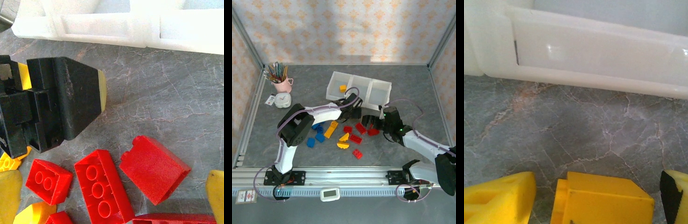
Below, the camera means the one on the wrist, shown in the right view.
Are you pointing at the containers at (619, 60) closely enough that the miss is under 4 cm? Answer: no
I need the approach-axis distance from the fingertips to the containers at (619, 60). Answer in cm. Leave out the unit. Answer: 0.7
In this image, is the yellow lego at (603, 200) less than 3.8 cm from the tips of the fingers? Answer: yes
